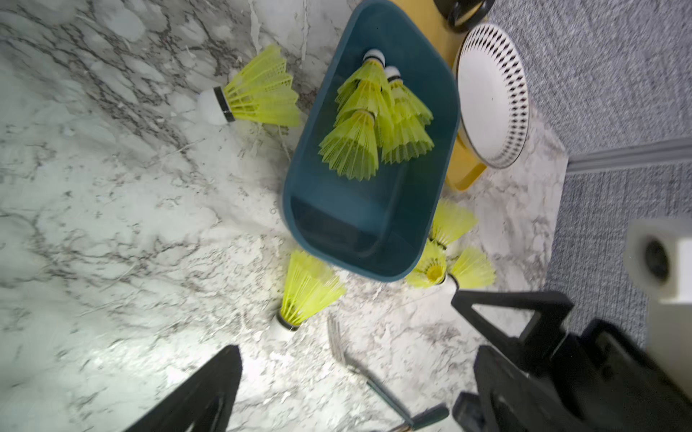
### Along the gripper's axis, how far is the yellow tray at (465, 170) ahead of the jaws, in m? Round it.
~0.33 m

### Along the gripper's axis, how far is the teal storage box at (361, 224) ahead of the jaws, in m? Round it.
~0.20 m

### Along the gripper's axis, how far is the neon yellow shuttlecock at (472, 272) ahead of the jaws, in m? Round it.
~0.23 m

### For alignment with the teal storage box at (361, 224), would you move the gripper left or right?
right

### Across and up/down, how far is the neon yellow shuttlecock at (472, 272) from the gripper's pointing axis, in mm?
182 mm right and 144 mm down

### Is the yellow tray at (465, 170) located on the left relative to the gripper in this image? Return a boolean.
false

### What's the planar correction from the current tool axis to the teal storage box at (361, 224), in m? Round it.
0.01 m right and 0.05 m down

